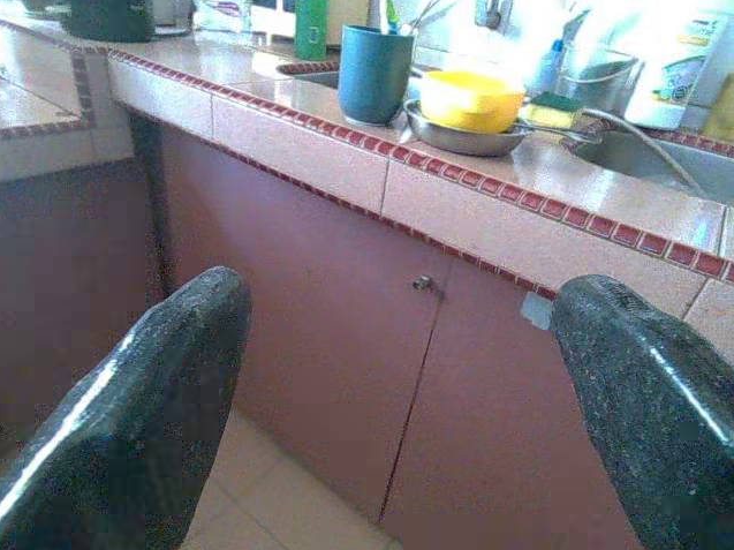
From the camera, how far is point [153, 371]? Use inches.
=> 2.4 inches
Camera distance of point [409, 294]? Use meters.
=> 0.576 meters
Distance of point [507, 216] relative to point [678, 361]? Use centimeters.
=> 34.8 centimeters
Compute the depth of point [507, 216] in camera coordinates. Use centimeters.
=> 39.8 centimeters
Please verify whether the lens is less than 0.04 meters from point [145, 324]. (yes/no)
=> No
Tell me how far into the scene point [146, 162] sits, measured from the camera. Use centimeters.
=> 85.0 centimeters
